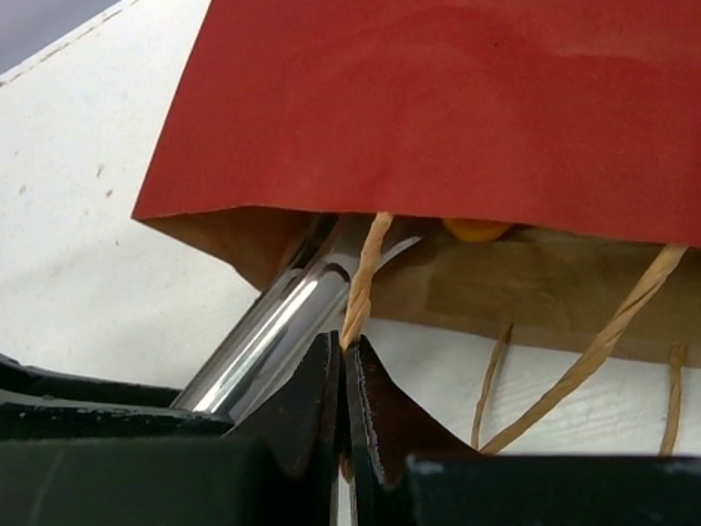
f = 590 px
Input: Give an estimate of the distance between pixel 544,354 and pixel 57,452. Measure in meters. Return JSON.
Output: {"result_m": 0.262}
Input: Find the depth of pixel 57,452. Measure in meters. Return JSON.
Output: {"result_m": 0.035}
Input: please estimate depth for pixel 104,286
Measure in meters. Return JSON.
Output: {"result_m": 0.409}
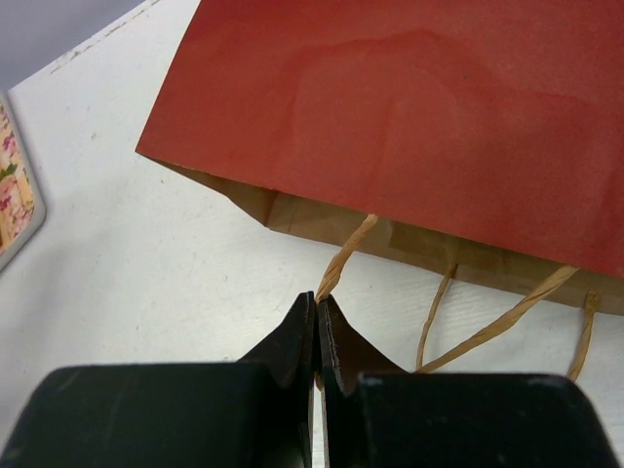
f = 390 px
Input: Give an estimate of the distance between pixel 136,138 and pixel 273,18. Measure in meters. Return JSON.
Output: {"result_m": 0.279}
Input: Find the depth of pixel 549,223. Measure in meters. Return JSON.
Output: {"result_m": 0.131}
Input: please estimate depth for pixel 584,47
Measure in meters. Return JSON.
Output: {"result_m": 0.139}
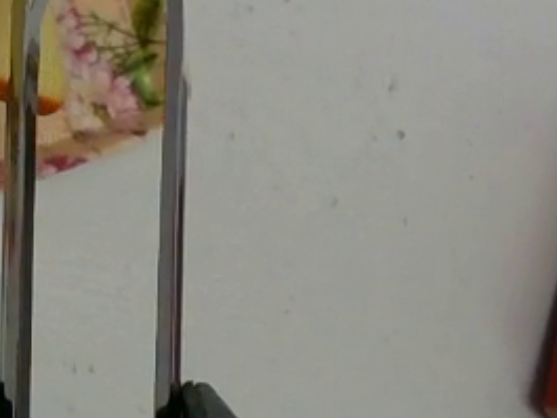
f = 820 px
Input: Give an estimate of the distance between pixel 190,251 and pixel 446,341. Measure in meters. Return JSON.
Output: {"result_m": 0.197}
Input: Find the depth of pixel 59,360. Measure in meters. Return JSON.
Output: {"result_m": 0.302}
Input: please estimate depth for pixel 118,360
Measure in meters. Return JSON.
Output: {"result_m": 0.322}
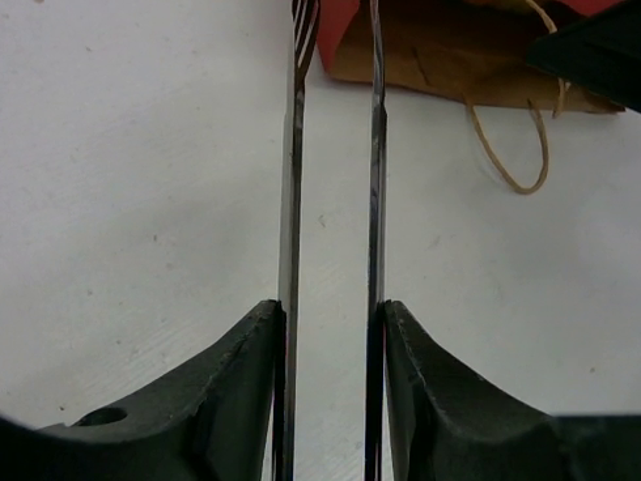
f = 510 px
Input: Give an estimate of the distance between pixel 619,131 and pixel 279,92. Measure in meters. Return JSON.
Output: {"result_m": 0.331}
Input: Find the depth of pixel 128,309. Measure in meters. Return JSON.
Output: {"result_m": 0.277}
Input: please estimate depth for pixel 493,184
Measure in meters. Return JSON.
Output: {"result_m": 0.387}
